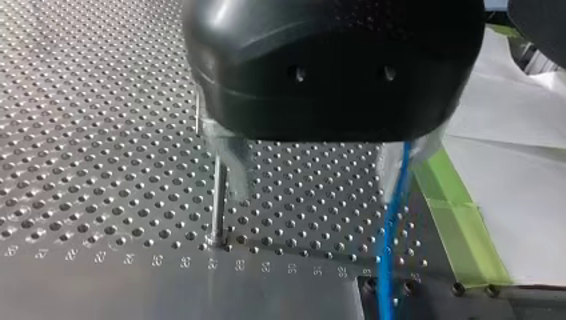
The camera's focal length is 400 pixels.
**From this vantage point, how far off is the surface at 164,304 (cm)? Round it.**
27 cm

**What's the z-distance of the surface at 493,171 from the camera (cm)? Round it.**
45 cm

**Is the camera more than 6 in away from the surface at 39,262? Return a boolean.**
true

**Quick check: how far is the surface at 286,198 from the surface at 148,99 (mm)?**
200 mm

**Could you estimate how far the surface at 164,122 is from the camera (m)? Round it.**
0.42 m

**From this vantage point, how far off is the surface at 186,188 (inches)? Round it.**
14 in

